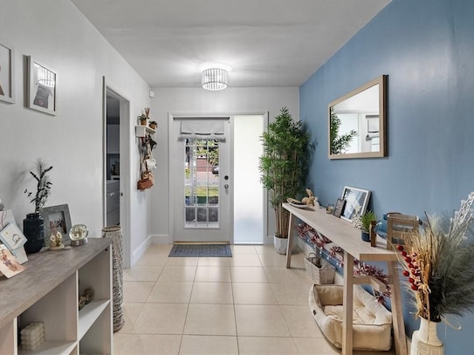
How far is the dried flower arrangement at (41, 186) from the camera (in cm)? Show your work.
Edges: (46, 163), (34, 212)
Real span ~ 29.3 cm
Span in pixels = sqrt((46 - 34)**2 + (212 - 163)**2) = 50 px
Focal length ~ 270 px
Depth = focal length * real span / span in pixels = 270 * 29.3 / 50 = 158.2 cm
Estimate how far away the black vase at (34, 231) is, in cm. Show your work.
Edges: (32, 212), (34, 253)
Real span ~ 21.3 cm
Span in pixels = sqrt((34 - 32)**2 + (253 - 212)**2) = 41 px
Depth = focal length * real span / span in pixels = 270 * 21.3 / 41 = 140.3 cm
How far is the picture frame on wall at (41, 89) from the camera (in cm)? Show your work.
Edges: (31, 56), (32, 109)
Real span ~ 31.8 cm
Span in pixels = sqrt((32 - 31)**2 + (109 - 56)**2) = 53 px
Depth = focal length * real span / span in pixels = 270 * 31.8 / 53 = 162.0 cm
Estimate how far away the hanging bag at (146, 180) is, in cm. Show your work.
Edges: (145, 171), (145, 190)
Real span ~ 25.6 cm
Span in pixels = 190 - 171 = 19 px
Depth = focal length * real span / span in pixels = 270 * 25.6 / 19 = 363.8 cm
